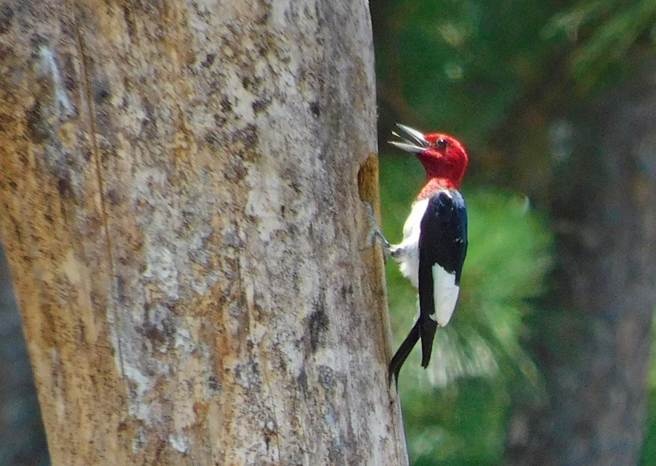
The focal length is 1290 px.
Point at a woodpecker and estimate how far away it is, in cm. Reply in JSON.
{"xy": [431, 238], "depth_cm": 103.2}
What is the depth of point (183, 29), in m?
0.83
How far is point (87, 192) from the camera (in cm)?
81.8
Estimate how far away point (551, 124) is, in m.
1.46
